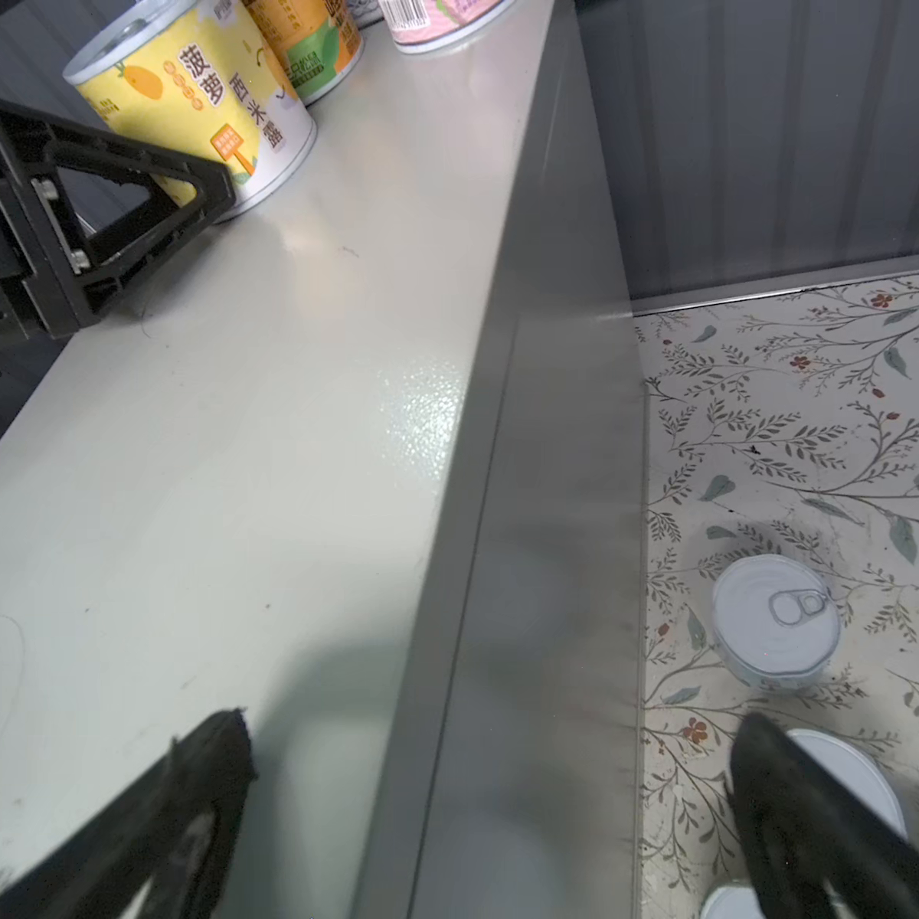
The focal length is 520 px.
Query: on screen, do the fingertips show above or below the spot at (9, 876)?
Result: above
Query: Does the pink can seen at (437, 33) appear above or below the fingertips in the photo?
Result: above
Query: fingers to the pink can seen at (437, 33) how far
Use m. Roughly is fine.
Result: 0.27
